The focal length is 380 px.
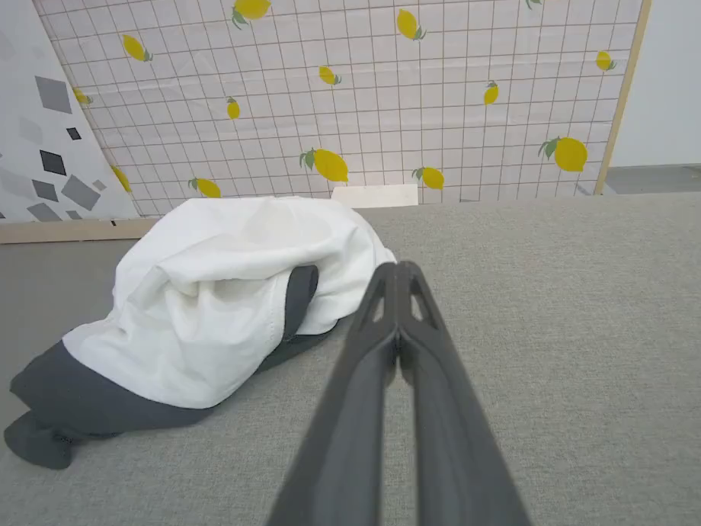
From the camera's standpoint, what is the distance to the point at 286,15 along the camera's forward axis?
2.485 ft

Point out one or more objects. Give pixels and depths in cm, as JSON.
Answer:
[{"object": "garment", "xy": [223, 306], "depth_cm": 25.1}]

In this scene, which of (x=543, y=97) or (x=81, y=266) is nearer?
(x=543, y=97)

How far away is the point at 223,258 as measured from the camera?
0.251 meters

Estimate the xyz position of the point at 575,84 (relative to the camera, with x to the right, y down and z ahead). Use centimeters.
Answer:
(49.3, -39.4, 76.3)

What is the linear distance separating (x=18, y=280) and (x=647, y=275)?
4.894 ft

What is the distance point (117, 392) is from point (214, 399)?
6.4 centimetres

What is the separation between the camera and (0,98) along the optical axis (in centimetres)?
93.3

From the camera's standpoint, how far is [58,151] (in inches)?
39.90

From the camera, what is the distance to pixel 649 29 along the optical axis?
0.815m

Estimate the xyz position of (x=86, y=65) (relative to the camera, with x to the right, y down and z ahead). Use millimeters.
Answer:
(-604, -451, 866)

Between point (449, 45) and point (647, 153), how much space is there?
726 mm

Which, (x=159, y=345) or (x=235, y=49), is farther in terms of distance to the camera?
(x=235, y=49)

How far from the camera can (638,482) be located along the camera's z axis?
7.35 inches

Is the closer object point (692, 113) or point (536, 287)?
point (536, 287)

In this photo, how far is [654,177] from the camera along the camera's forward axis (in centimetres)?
106.5

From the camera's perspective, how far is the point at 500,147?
87.3 cm

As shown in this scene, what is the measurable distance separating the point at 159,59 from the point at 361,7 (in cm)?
46.5
